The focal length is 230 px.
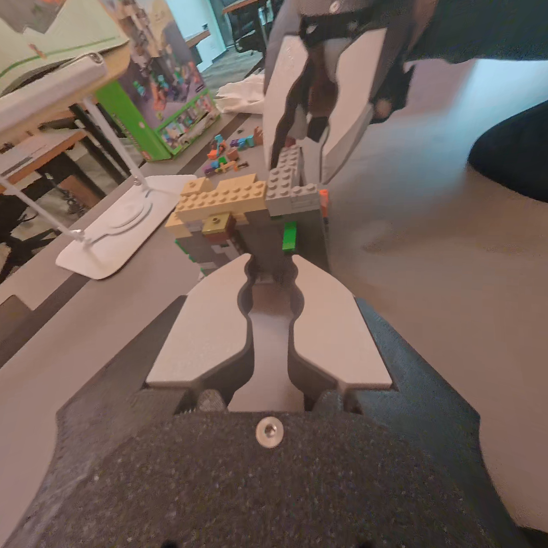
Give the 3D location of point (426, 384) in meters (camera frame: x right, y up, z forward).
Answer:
(0.042, -0.030, 0.063)

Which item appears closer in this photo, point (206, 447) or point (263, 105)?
point (206, 447)

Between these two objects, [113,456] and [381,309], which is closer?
[113,456]

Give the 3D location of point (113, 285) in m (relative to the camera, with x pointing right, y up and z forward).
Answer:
(-0.203, -0.014, 0.291)

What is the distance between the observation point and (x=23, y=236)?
2322mm

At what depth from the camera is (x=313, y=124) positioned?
246mm

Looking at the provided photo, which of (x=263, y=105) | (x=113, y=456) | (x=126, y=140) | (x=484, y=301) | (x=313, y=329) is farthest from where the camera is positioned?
(x=126, y=140)

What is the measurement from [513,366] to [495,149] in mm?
199

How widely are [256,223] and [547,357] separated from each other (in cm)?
18.9

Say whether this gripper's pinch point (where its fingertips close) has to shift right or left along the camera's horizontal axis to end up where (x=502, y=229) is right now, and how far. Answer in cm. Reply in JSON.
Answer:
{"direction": "right", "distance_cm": 18.4}

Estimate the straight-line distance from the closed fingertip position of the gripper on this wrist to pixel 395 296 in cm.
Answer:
10.5

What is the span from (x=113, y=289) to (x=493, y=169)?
422 millimetres

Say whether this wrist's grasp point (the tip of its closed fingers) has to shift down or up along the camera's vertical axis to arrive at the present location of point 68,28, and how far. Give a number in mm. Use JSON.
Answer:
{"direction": "up", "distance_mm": 271}

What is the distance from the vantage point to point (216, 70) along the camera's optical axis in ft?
14.554

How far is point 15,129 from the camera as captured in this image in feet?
0.798

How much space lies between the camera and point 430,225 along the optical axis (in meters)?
0.207

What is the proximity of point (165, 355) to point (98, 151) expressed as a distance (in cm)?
210.2

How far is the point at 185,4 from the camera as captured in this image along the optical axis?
4202mm

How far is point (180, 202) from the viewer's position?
16.2cm

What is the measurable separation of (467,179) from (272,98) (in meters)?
0.200

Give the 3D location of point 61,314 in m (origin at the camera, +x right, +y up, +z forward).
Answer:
(-0.265, -0.050, 0.286)

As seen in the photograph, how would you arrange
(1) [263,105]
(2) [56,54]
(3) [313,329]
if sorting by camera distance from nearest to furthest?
1. (3) [313,329]
2. (2) [56,54]
3. (1) [263,105]

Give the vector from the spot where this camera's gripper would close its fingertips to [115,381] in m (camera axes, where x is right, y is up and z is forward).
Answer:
(-0.041, -0.038, -0.082)

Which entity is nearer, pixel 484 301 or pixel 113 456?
pixel 113 456

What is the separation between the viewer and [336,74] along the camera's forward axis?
15.9 centimetres

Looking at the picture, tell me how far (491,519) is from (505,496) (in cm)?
11.3

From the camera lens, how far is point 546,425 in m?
0.117
